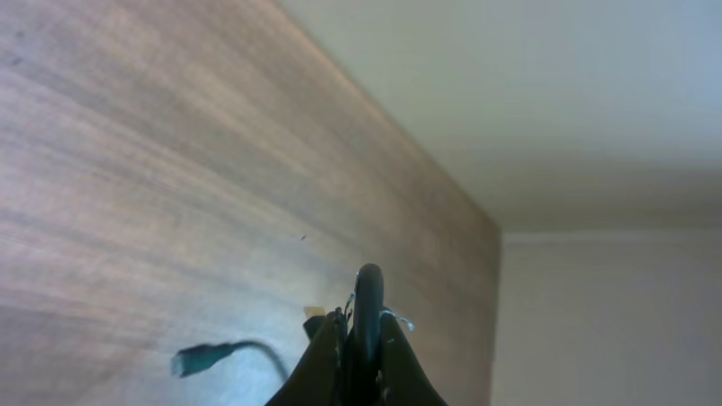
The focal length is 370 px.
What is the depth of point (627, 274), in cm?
77.0
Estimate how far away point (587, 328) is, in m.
0.767
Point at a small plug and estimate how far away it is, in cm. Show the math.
Location: (199, 356)
Opposite edges: (170, 367), (233, 346)
Apparent size = √((233 - 170)² + (367 - 346)²) = 66 px
Physical size ≈ 5.8 cm
Distance = focal length · physical size / apparent size = 370 · 5.8 / 66 = 32.5 cm
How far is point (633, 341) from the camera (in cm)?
71.4
